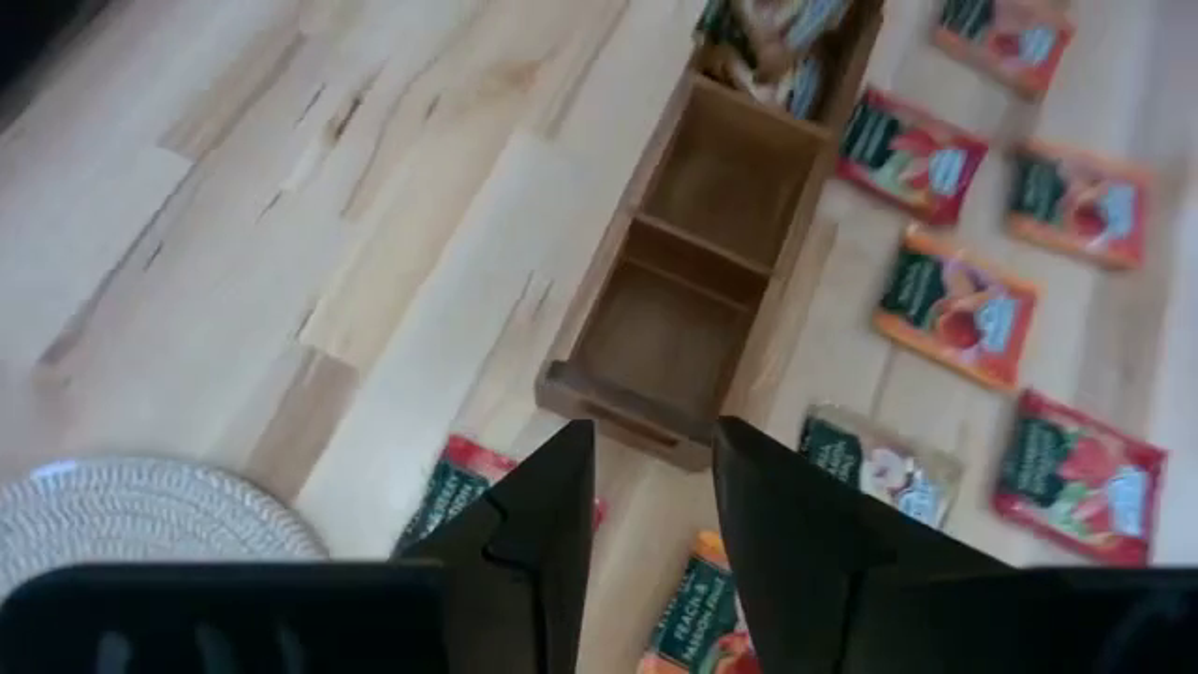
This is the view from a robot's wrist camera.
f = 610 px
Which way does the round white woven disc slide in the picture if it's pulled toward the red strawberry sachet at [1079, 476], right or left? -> Right
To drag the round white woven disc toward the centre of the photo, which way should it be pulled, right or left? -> Right
